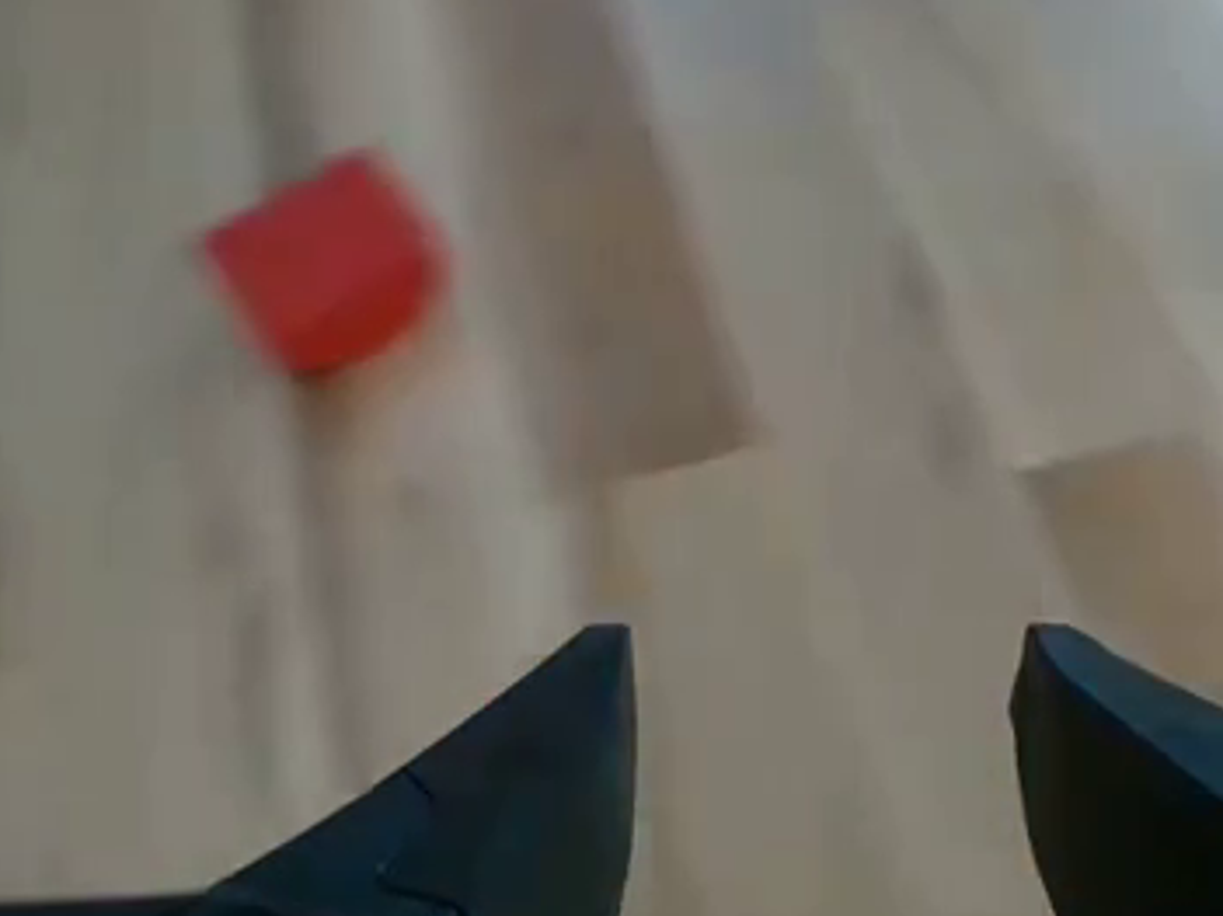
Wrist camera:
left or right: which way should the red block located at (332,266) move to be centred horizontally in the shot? right
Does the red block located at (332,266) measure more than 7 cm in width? nope
